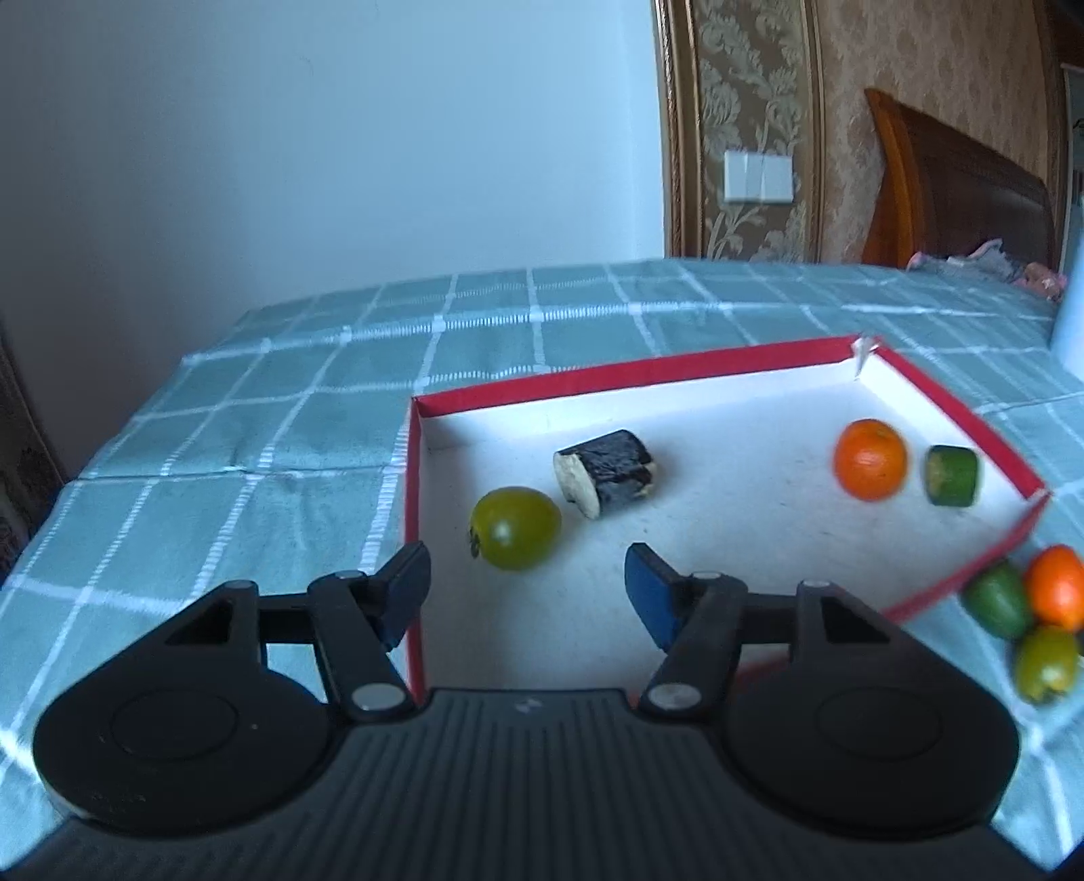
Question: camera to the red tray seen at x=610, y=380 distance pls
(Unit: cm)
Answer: 28.0 centimetres, roughly.

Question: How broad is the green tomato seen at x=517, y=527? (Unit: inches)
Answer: Just about 1.4 inches.

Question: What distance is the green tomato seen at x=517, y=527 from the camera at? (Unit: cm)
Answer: About 18.5 centimetres.

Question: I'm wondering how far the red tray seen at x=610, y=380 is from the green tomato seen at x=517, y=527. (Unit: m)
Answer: Approximately 0.125 metres.

